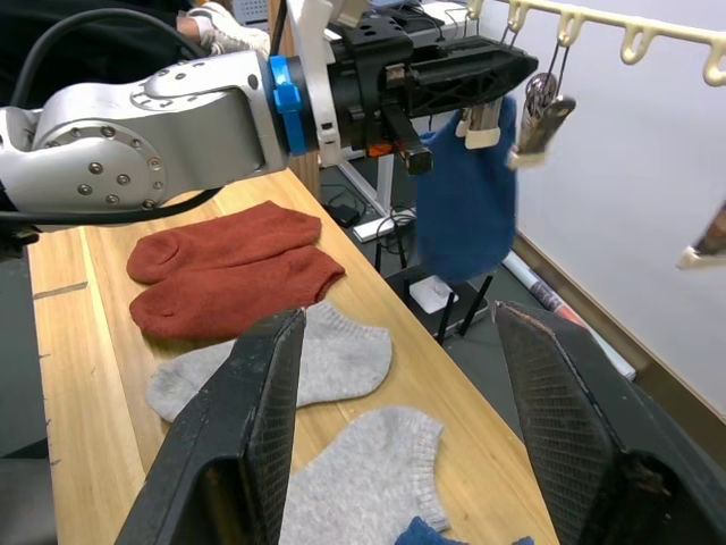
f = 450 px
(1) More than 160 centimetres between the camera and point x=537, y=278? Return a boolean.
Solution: False
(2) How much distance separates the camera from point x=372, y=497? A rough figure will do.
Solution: 29 centimetres.
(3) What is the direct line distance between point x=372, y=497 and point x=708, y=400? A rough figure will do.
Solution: 102 centimetres.
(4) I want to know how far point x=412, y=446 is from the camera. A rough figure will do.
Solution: 31 centimetres.
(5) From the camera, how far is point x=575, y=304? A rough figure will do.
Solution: 120 centimetres.
